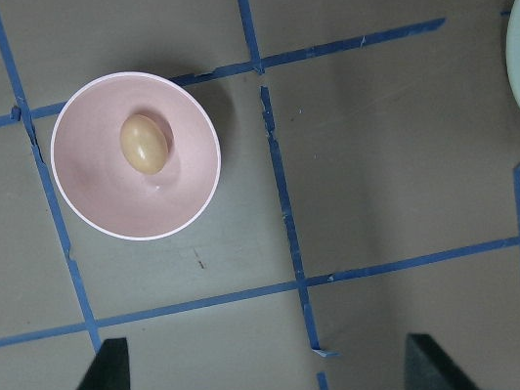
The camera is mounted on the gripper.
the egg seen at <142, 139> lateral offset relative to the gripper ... 9.3 cm to the left
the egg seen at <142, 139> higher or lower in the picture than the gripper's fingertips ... higher
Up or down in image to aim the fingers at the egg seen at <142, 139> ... up
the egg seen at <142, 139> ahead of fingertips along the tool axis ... 27.2 cm
